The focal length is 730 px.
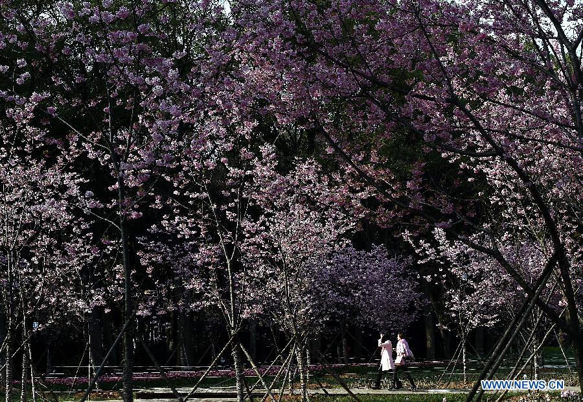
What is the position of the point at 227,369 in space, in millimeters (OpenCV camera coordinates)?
(-2798, 7400, 32031)

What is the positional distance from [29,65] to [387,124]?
19407 mm

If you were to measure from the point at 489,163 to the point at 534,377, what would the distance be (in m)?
5.73

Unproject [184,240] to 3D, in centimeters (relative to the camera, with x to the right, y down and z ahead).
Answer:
(-481, 180, 3297)

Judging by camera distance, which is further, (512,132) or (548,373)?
(548,373)

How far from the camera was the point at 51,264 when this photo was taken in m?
19.6

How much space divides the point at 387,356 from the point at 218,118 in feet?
37.0

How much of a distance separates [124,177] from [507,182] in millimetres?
7549

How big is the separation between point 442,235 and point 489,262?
8.93 feet

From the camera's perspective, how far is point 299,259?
1962 cm

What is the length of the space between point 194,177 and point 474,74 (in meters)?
7.67

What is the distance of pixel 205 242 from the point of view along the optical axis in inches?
897

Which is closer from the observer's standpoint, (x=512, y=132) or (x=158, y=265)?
(x=512, y=132)

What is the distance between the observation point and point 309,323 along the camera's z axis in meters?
29.2

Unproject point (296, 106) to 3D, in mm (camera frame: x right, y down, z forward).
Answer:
(59, -1151, 8859)

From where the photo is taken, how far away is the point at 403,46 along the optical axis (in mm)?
9039

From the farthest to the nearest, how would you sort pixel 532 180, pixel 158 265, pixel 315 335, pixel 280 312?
pixel 158 265 > pixel 315 335 > pixel 280 312 > pixel 532 180

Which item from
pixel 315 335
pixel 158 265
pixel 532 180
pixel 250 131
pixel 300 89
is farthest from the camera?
pixel 158 265

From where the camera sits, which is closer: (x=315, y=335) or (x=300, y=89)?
(x=300, y=89)

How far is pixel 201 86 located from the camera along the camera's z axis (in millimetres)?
11422

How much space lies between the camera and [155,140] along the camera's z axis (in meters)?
10.9

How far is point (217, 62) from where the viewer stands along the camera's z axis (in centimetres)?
1073

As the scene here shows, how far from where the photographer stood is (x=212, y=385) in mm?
24156
